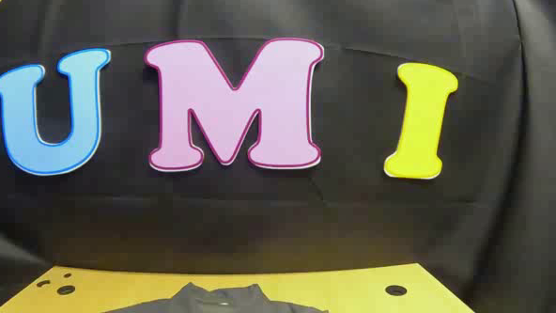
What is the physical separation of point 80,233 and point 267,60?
637mm

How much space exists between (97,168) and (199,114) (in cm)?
26.6

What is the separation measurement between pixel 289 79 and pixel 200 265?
1.785 feet

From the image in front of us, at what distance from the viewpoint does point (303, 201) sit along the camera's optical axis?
0.662 m

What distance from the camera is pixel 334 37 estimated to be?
0.594 metres

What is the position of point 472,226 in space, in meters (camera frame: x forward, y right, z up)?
(0.726, 0.574, -0.203)

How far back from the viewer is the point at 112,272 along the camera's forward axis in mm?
691

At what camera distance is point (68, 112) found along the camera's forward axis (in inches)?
20.89

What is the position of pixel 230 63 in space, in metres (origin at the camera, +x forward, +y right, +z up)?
(0.571, -0.091, 0.213)

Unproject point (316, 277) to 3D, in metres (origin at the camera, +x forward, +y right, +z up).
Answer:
(0.705, 0.103, -0.346)

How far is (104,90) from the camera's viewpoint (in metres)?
0.541

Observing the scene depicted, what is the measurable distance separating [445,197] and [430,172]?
0.105 metres

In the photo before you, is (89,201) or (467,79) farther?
(467,79)

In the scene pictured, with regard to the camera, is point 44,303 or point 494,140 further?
point 494,140

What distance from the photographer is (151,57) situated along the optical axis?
540 millimetres

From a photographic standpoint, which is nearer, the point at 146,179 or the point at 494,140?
the point at 146,179

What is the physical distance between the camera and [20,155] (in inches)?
19.79

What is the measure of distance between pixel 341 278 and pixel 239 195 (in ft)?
1.170

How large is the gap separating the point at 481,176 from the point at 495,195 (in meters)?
0.104

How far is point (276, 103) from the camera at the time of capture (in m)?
0.598

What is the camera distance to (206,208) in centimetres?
63.9
